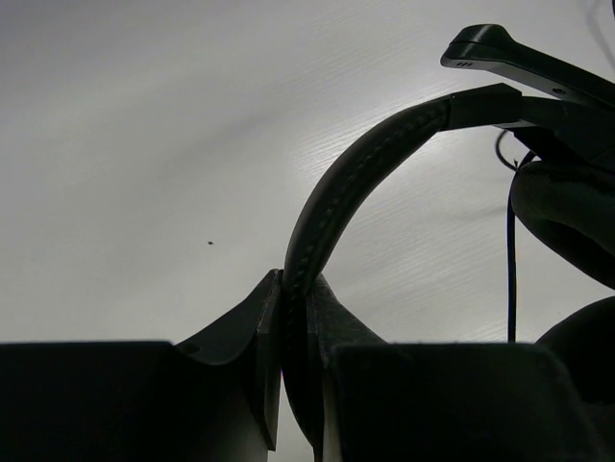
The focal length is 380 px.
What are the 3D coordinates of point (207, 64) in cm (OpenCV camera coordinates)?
(-11.0, -18.3, 39.9)

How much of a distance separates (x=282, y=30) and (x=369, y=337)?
40.2cm

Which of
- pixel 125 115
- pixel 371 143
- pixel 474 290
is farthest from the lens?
pixel 125 115

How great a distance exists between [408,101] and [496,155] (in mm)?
105

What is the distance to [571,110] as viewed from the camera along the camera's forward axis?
0.381 feet

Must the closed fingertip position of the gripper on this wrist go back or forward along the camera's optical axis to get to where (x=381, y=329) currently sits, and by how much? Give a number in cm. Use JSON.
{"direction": "forward", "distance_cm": 22.0}

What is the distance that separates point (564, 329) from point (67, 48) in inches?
20.11

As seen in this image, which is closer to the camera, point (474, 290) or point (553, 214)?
point (553, 214)

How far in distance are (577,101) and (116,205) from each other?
0.39 metres

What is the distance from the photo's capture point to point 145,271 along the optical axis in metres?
0.38

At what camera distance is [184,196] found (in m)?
0.39

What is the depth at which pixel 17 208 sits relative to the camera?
1.283ft

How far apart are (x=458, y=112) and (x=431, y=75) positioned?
12.43 inches

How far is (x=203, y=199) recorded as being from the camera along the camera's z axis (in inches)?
15.20

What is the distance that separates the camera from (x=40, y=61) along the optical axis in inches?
15.97

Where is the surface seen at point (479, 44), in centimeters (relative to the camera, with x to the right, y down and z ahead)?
(5.4, -6.1, 11.9)

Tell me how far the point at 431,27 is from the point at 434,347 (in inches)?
17.49

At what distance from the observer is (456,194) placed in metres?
0.38

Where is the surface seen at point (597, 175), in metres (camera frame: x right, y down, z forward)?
(0.093, -0.020, 0.121)

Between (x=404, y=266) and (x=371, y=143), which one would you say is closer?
(x=371, y=143)

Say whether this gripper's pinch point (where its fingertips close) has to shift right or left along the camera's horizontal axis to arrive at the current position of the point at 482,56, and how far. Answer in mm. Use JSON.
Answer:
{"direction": "right", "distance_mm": 62}

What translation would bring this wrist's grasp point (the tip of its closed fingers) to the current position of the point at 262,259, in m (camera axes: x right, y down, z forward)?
(-0.042, 0.007, 0.230)

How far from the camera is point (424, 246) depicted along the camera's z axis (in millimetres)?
375

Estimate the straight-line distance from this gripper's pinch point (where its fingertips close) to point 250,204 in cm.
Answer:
24.6

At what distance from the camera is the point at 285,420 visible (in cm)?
36.5

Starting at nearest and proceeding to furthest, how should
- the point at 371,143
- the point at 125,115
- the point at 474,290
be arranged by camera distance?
the point at 371,143, the point at 474,290, the point at 125,115

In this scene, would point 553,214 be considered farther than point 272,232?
No
